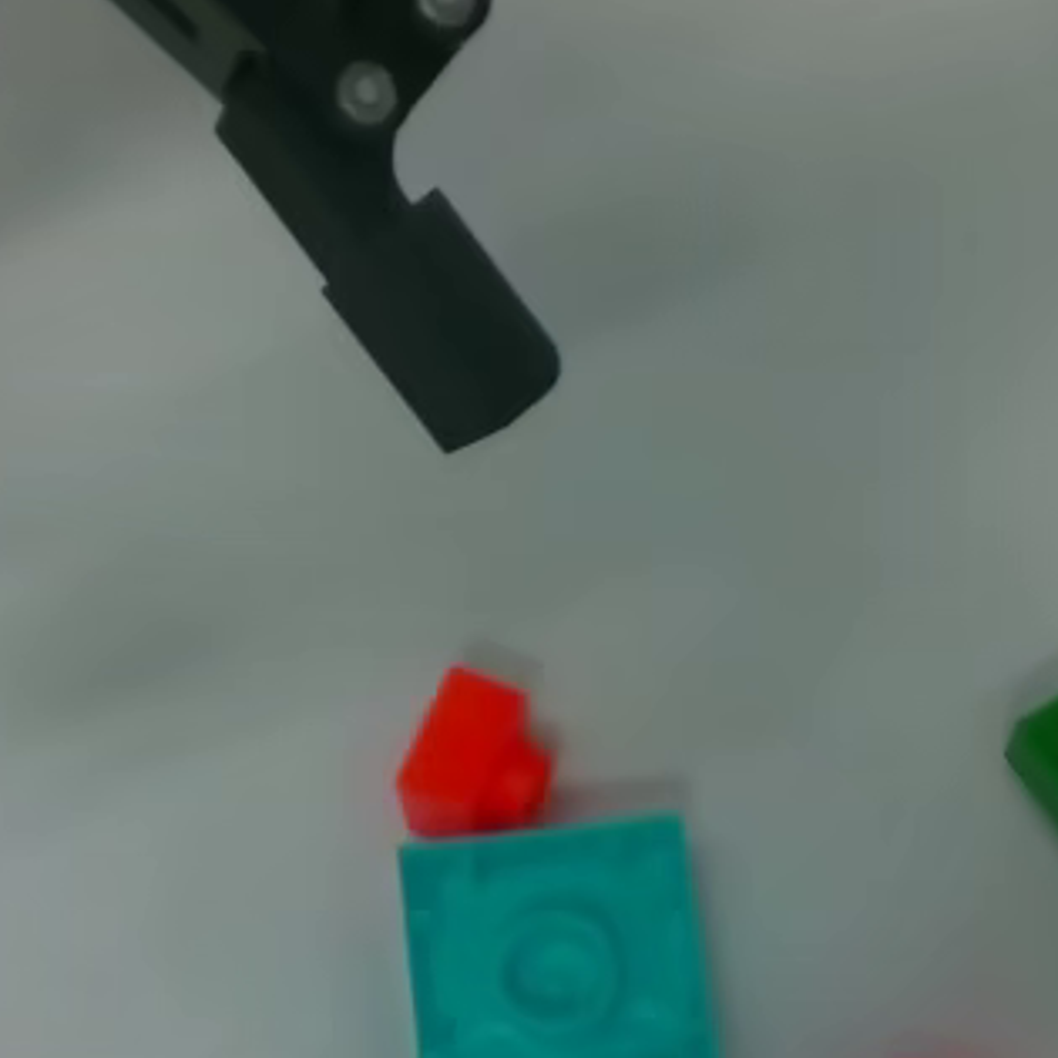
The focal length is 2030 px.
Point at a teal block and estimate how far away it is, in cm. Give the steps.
Location: (562, 968)
Edge pixels: (412, 989), (710, 963)
Apparent span = sqrt((710 - 412)^2 + (989 - 963)^2) = 299 px
Physical span: about 3.2 cm
Depth = focal length * physical span / apparent span = 2030 * 3.2 / 299 = 21.7 cm
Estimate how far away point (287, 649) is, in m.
0.243
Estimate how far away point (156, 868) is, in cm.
23.4
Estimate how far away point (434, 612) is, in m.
0.243
